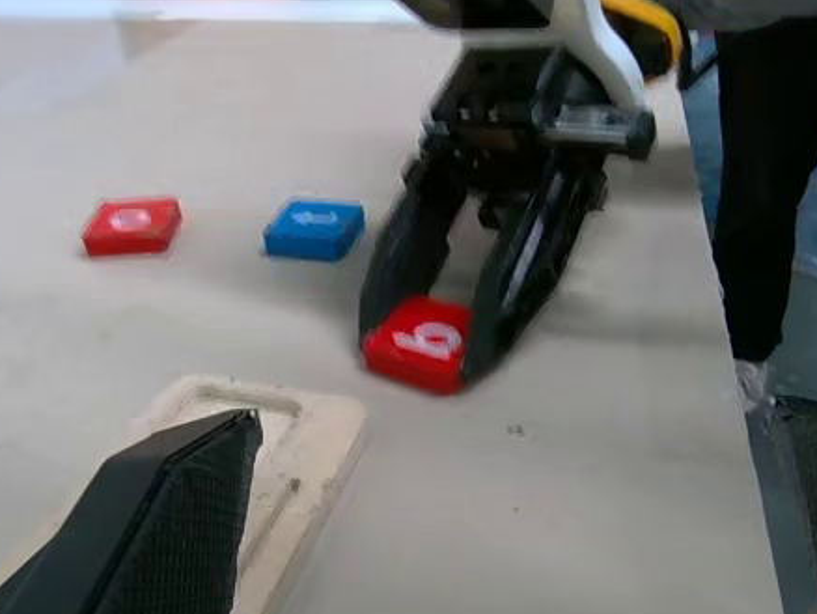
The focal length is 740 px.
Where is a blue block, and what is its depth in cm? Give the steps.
Pixel: (316, 228)
Edge pixels: (268, 228), (363, 233)
Size in the image = √((363 − 268)² + (233 − 228)²) = 95 px
Real size ≈ 3.6 cm
Depth = focal length × real size ÷ size in the image = 740 × 3.6 ÷ 95 = 28.0 cm
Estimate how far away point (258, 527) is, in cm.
17.1
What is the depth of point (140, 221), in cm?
28.6
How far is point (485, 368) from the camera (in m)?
0.217
